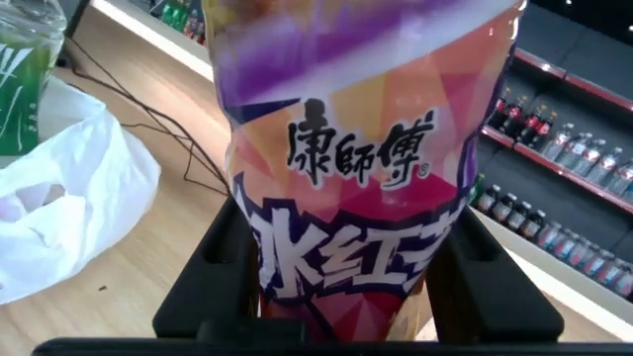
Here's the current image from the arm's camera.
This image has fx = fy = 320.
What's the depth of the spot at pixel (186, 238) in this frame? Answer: 40.1 cm
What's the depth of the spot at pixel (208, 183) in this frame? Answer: 55.1 cm
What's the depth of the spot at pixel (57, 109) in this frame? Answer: 37.5 cm
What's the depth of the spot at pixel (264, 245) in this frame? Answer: 7.4 cm
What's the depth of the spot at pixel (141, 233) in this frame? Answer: 37.3 cm
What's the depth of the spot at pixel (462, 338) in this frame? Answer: 7.4 cm
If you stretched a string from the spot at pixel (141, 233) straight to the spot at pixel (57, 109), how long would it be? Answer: 17.7 cm
